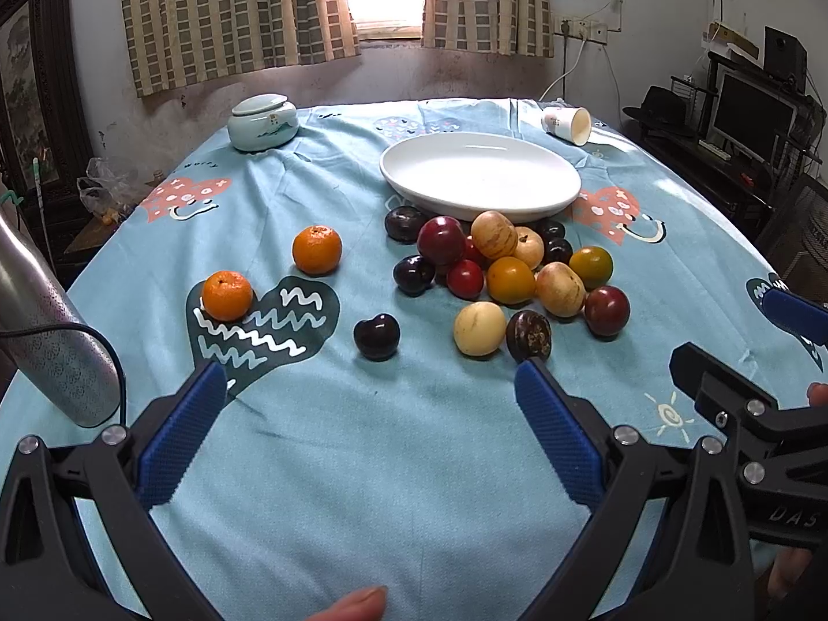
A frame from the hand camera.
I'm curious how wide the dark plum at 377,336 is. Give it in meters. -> 0.032 m
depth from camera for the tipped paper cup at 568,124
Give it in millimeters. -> The depth is 527 mm.
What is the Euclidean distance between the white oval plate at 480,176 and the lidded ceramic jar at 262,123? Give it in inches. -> It comes to 15.1 in.
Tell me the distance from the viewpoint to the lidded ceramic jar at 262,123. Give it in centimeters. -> I'd estimate 57.9 cm.
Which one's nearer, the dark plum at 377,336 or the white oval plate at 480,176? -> The dark plum, by the look of it.
